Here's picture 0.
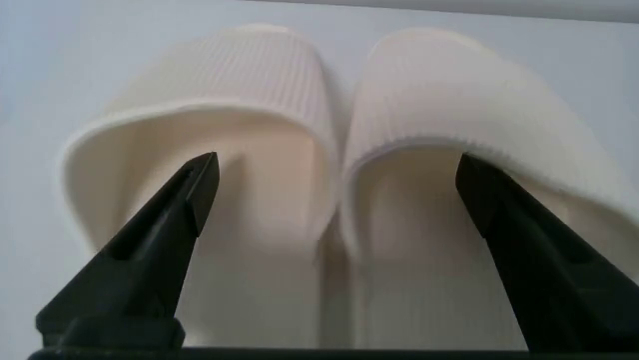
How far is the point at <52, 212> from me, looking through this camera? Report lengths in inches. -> I'd estimate 6.8 inches.
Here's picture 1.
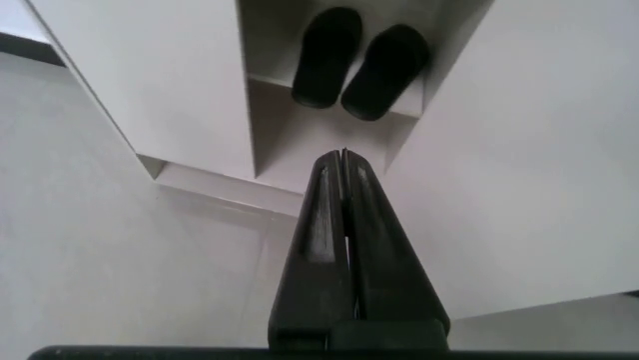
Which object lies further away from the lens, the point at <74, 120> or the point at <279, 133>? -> The more distant is the point at <74, 120>.
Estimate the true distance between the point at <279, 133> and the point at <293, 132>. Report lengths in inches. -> They're about 1.4 inches apart.
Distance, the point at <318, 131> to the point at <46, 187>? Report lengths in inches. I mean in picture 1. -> Looks like 28.1 inches.
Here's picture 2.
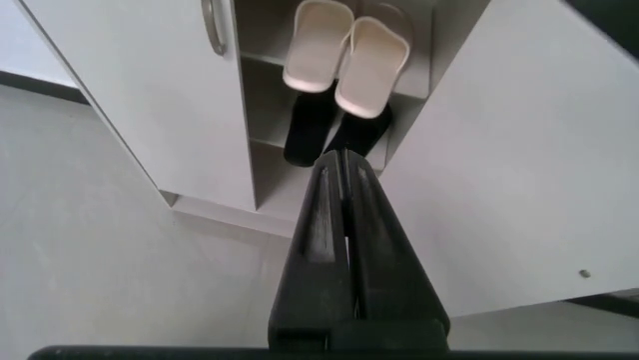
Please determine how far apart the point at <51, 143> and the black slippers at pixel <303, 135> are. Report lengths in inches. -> roughly 35.9 inches
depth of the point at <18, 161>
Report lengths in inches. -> Around 40.9 inches.
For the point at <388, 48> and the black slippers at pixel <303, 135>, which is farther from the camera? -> The black slippers at pixel <303, 135>.
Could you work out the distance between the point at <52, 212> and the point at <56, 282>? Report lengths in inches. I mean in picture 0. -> Roughly 1.7 inches in a straight line.
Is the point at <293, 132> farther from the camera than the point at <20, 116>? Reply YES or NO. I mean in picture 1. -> NO
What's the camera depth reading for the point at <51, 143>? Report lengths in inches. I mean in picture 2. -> Roughly 41.9 inches.
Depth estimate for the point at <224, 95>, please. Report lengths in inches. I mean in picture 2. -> 20.7 inches.
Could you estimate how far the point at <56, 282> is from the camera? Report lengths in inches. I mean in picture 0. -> Looks like 5.9 inches.
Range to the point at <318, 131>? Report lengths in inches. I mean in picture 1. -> It's roughly 29.9 inches from the lens.
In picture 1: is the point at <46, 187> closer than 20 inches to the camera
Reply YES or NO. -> NO
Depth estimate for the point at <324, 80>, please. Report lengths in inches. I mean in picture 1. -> Maybe 21.8 inches.
